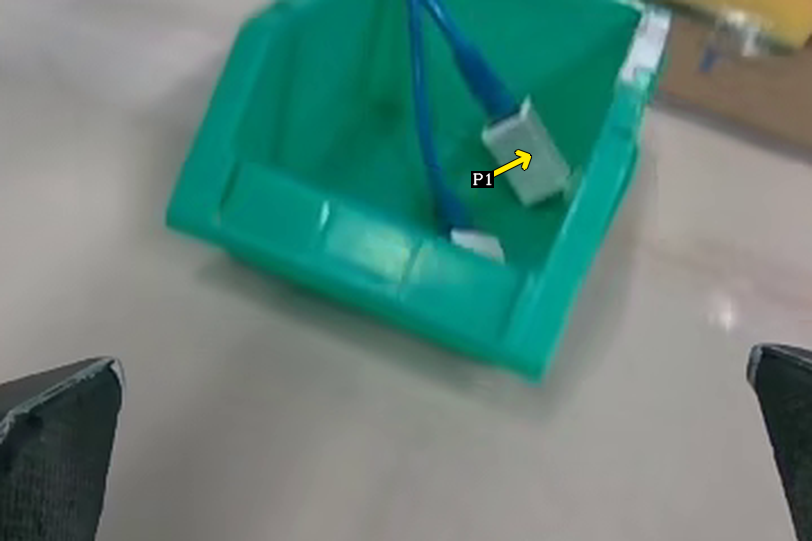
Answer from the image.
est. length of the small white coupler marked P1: 34mm
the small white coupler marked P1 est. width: 21mm
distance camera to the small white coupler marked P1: 323mm
